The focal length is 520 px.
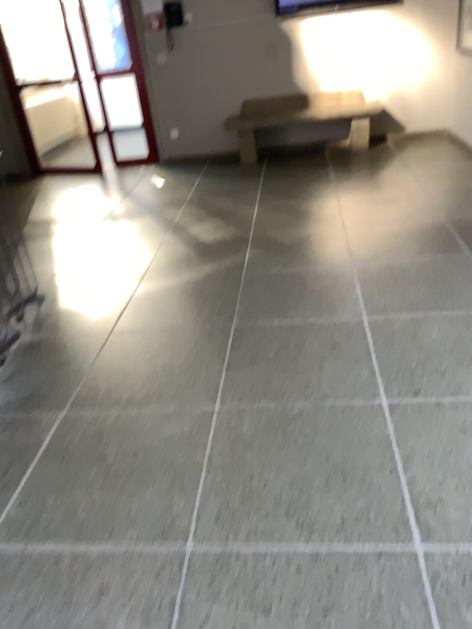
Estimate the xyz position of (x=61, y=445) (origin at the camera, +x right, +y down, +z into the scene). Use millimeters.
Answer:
(-718, 541, 2139)

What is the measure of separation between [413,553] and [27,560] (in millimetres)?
1194

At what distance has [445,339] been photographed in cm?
247

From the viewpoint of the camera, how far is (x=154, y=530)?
5.61ft

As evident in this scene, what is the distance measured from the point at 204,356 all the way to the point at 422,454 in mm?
1141

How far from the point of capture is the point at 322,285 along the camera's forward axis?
3117mm

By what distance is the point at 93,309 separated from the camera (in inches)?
126

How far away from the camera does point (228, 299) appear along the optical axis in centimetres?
309

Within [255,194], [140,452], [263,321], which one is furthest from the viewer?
[255,194]

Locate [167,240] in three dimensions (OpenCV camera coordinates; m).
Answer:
(-0.55, -0.57, 4.12)

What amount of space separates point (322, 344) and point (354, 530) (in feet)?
3.55

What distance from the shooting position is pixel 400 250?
3.41 m

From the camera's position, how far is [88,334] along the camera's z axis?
293 centimetres

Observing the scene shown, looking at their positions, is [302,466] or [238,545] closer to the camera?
[238,545]

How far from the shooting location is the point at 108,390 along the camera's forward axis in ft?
7.99

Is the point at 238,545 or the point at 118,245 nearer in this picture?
the point at 238,545

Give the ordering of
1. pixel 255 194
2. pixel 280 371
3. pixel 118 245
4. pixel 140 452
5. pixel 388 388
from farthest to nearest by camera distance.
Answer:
1. pixel 255 194
2. pixel 118 245
3. pixel 280 371
4. pixel 388 388
5. pixel 140 452

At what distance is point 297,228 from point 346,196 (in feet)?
2.69

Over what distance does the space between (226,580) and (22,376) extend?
62.6 inches

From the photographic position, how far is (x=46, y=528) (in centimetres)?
177

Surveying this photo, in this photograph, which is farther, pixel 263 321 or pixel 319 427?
pixel 263 321

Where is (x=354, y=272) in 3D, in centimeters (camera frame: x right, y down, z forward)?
(72, -25, 321)

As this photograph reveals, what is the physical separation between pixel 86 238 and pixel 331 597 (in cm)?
360
